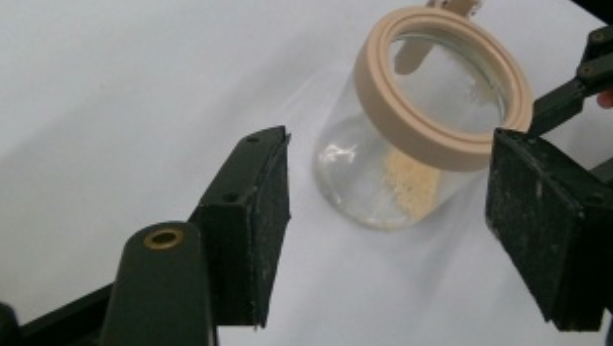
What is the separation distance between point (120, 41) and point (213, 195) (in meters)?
0.219

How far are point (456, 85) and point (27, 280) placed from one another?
0.210m

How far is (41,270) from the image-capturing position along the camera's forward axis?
199mm

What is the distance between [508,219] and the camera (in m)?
0.090

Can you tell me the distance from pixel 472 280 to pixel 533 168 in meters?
0.183

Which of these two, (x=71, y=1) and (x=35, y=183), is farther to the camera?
(x=71, y=1)

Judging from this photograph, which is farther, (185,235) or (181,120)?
(181,120)

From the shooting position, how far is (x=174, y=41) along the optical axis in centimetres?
27.0

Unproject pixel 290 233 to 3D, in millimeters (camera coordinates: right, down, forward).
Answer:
(-8, 31, 232)

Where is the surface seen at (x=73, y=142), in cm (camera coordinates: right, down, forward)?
(-11.5, -1.5, 22.8)

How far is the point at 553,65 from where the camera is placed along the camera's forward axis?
0.350m

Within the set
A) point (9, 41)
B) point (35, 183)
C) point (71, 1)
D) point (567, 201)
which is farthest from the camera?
point (71, 1)

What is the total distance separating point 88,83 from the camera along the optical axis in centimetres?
24.4

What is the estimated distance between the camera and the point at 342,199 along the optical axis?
0.799 feet

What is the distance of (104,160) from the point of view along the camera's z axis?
227 mm

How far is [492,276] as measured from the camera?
0.248 meters

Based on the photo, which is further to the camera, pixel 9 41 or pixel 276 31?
pixel 276 31

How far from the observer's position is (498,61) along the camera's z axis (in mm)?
197

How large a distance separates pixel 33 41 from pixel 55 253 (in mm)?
122

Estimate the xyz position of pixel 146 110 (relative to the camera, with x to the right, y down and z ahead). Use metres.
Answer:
(-0.086, -0.034, 0.245)

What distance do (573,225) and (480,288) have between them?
192 mm

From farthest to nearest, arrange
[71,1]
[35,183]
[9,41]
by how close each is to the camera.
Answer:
[71,1] > [9,41] > [35,183]

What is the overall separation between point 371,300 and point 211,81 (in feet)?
0.503
